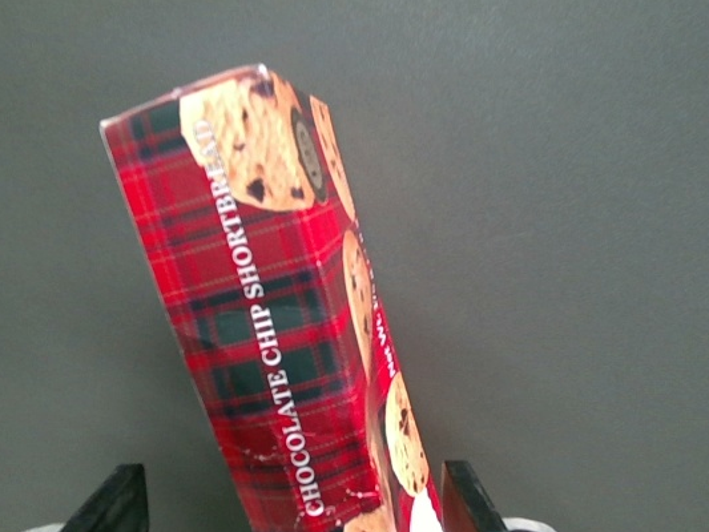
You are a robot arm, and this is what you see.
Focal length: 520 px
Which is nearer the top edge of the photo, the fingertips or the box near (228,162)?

The box near (228,162).

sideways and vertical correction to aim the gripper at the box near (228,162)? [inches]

Left 0.4 in, up 3.5 in.

